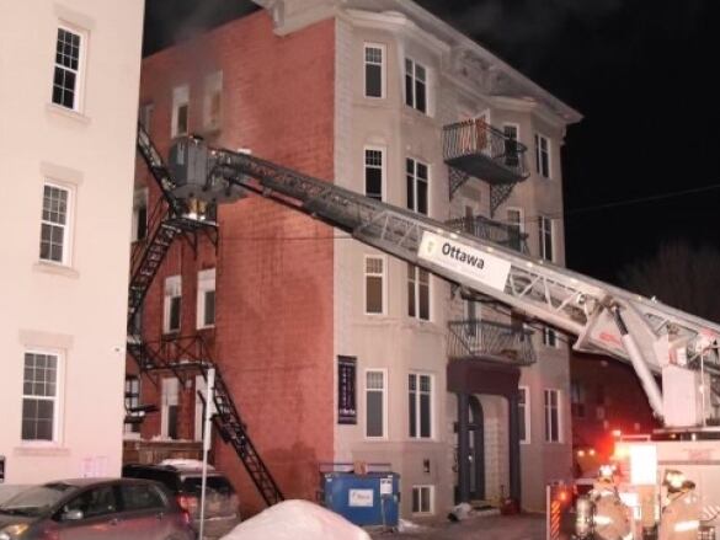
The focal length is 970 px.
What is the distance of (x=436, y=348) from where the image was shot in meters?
25.4

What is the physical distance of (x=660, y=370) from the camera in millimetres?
14906

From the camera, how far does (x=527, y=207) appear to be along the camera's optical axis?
30.6 meters

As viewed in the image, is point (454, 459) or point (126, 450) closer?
point (126, 450)

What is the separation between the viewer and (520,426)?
28626 millimetres

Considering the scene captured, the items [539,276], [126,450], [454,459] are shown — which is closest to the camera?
[539,276]

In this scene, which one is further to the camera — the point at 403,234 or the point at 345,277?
the point at 345,277

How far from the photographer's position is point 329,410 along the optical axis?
22958 mm

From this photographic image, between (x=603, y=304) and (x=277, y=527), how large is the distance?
23.0 ft

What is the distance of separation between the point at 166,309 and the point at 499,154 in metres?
10.5

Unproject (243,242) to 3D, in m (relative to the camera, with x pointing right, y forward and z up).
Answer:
(-3.08, 25.71, 0.71)

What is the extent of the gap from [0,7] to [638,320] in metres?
12.1

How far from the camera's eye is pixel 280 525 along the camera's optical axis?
10.5 metres

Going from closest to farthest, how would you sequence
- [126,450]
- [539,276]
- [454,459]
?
1. [539,276]
2. [126,450]
3. [454,459]

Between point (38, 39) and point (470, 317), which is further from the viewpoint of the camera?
point (470, 317)

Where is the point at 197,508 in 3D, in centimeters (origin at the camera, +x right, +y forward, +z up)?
(-288, 1733, -424)

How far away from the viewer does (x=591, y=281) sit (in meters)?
15.5

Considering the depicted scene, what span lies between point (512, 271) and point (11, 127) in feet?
29.9

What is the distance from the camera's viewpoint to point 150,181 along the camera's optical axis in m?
28.4

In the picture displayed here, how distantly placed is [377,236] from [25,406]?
23.8 feet

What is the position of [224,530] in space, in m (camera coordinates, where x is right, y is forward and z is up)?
(-2.43, 17.57, -4.70)

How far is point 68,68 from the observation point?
18416mm

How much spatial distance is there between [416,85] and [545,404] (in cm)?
1063
